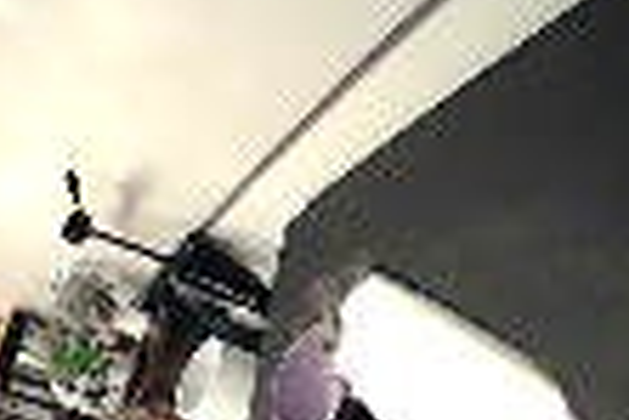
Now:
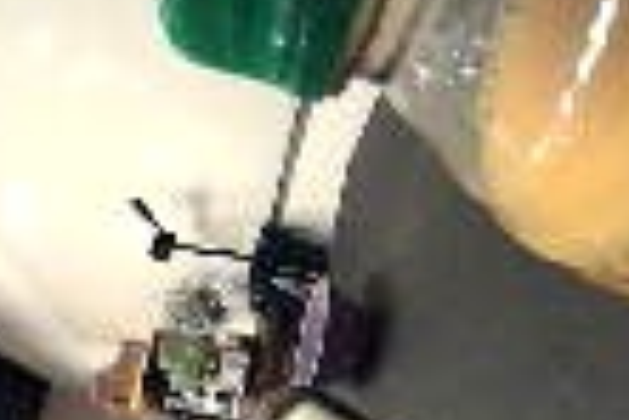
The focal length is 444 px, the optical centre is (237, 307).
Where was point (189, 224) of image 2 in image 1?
[106, 210]
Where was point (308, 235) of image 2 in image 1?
[238, 255]
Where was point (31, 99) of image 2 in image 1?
out of view
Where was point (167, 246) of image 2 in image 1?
[81, 230]
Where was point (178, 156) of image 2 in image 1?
[134, 138]
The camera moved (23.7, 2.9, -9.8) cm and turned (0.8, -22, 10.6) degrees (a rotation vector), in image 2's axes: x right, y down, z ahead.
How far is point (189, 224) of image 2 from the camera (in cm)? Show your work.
Match in image 1: (106, 210)
Lens distortion: small
With the camera's turn undone = (106, 210) rotated by (-0.8, 22, -10.6) degrees = (265, 230)
Disparity in x = 265 − 189 = 76 px
Pixels from centre = 265 − 237 = 28 px
Depth = (focal length × move right − pixels from centre × move ahead) / disparity = (444 × 23.7 − 28 × (-9.8)) / 76 = (10522.8 − (-274.4)) / 76 = 10797.2 / 76 = 142.1 cm
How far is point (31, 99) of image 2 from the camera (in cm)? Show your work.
Match in image 1: out of view, so can't triangulate
Depth ≈ 101.6 cm
